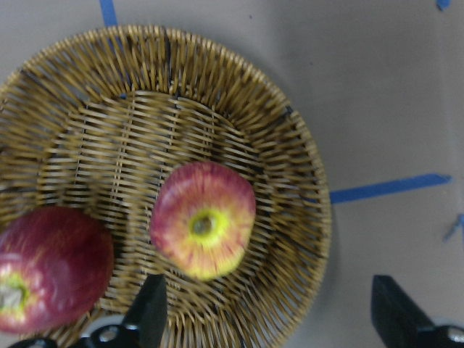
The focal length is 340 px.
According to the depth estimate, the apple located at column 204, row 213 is 19.4 cm from the camera.
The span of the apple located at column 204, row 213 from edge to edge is 5.8 cm.
